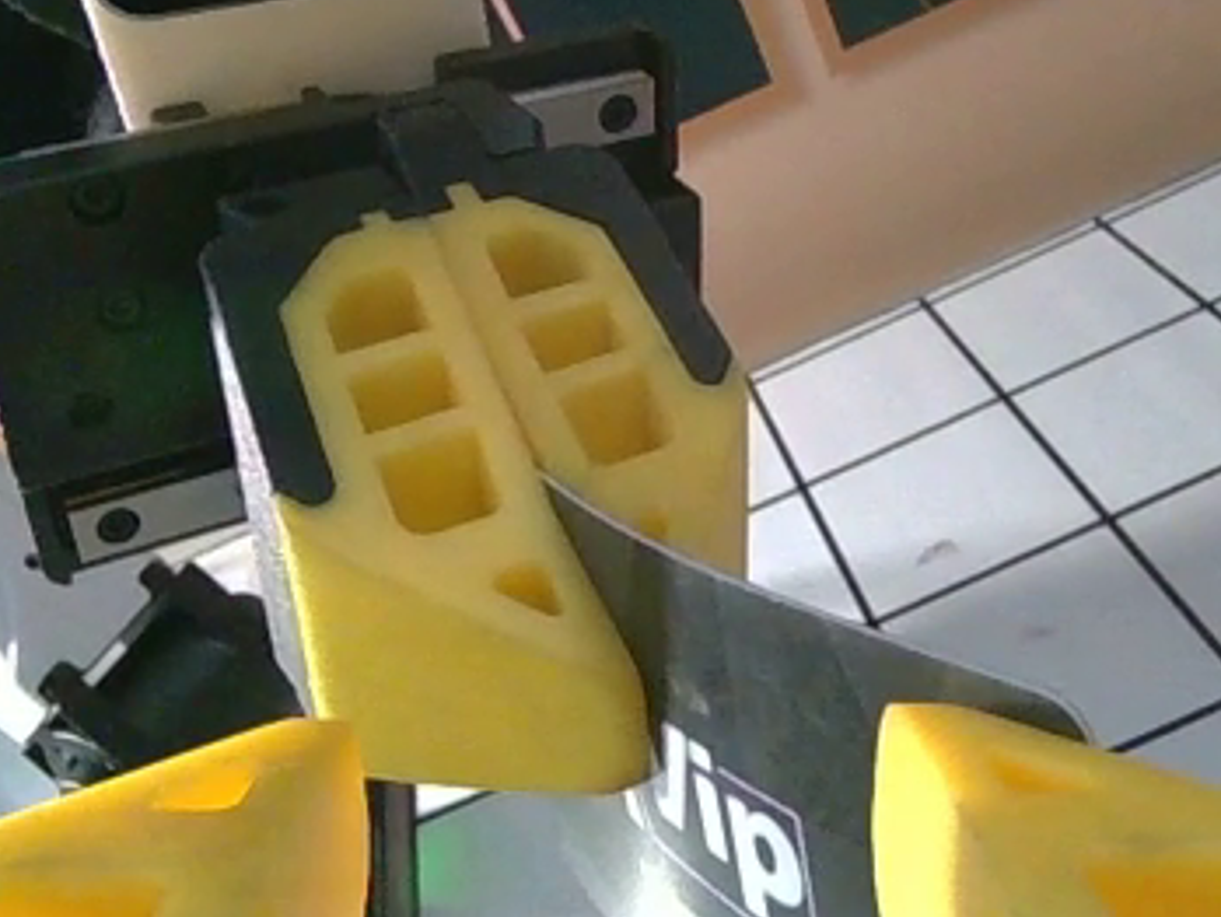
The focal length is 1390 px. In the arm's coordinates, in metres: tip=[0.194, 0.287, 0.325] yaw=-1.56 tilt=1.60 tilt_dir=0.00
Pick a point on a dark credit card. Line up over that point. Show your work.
Dark credit card: at (879, 698)
Going straight down, the gripper lands: below the picture
Error right in the picture ≈ 0.019 m
Error up in the picture ≈ 0.004 m
Picture right, in the arm's axes = (cos(yaw), sin(yaw)) = (cos(-1.56), sin(-1.56)) = (0.011, -1.000)
Picture up, in the arm's axes = (-sin(yaw), cos(yaw)) = (1.000, 0.011)
Move = error right * picture right + error up * picture up = 0.019 * (0.011, -1.000) + 0.004 * (1.000, 0.011) = (0.004, -0.019) m
Goal = tip + move = (0.194, 0.287) + (0.004, -0.019) = (0.198, 0.268) m
Length of the move = sqrt(0.004^2 + (-0.019)^2) = 0.019 m
Lined up already (within 0.02 m)? 0.019 < 0.02, so yes
